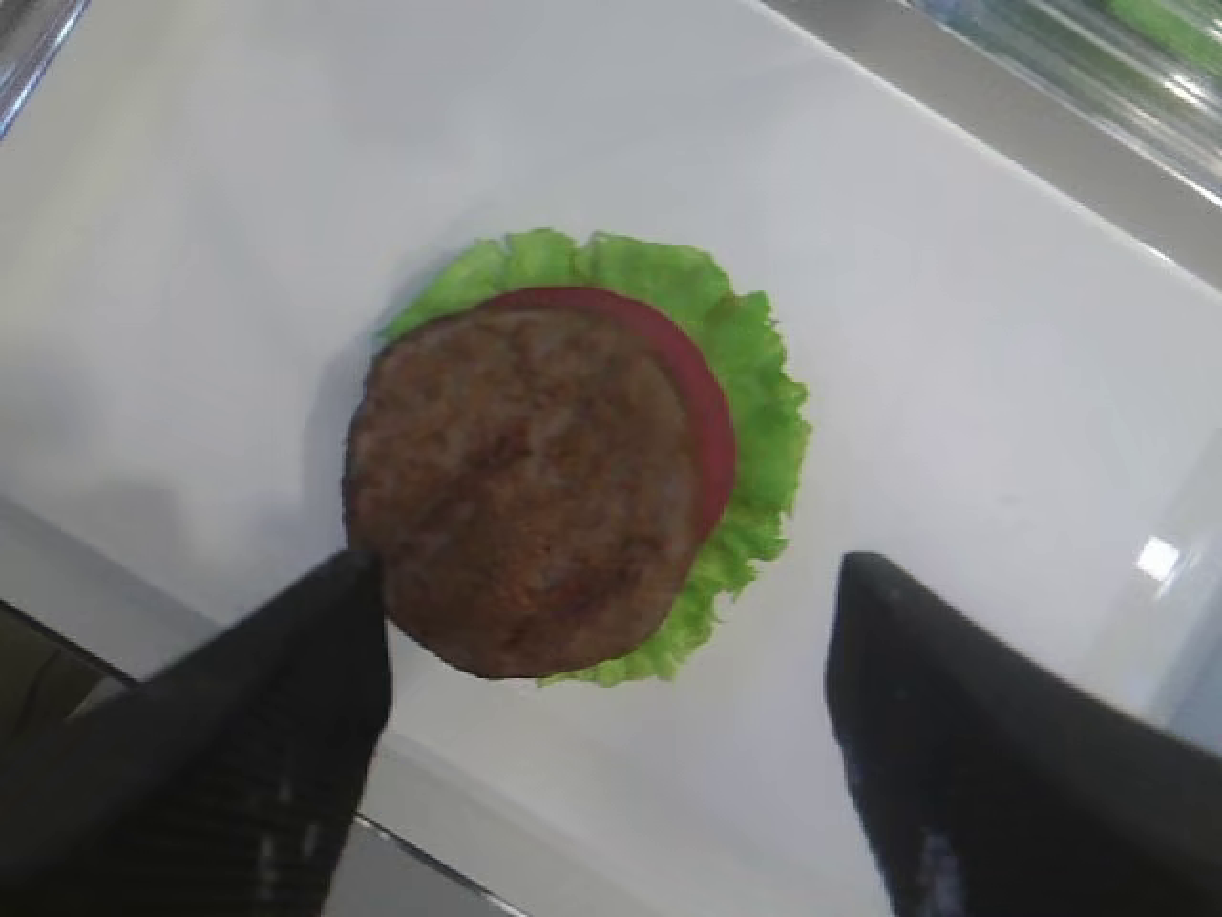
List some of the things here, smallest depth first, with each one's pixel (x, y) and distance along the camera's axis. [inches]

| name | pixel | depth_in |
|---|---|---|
| brown burger patty | [526, 482] | 8.9 |
| metal food container | [1148, 73] | 9.0 |
| red tomato slice | [678, 354] | 9.3 |
| green lettuce leaf | [737, 337] | 9.6 |

